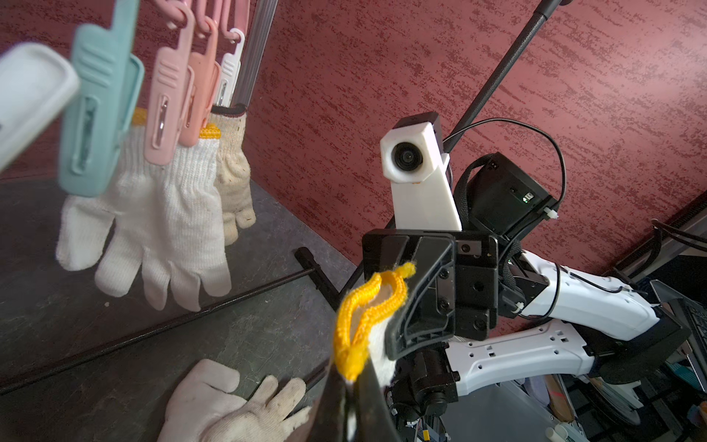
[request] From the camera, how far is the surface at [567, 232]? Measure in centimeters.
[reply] Roughly 56.2 centimeters
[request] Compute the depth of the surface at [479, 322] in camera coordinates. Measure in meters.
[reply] Roughly 0.175 meters
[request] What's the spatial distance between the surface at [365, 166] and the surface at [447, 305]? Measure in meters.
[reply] Roughly 0.566 meters
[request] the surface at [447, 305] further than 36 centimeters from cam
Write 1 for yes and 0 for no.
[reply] 0
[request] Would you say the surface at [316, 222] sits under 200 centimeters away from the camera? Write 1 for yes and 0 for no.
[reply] 1
